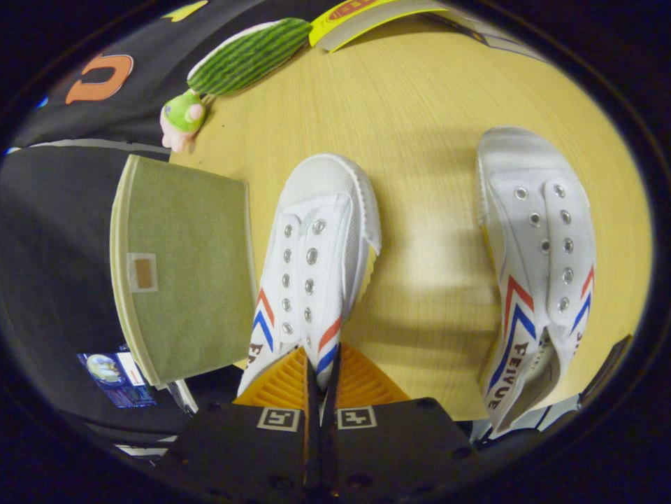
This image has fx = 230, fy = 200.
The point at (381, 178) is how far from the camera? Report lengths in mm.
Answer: About 209 mm from the camera.
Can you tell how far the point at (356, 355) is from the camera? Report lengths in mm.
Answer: Around 122 mm.
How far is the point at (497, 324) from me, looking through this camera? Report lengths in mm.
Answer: Approximately 153 mm.
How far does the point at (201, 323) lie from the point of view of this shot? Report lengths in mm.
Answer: 208 mm or so.
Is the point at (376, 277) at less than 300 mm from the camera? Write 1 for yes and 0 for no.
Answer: 1
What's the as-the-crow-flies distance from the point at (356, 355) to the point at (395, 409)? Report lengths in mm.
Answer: Somewhere around 60 mm.
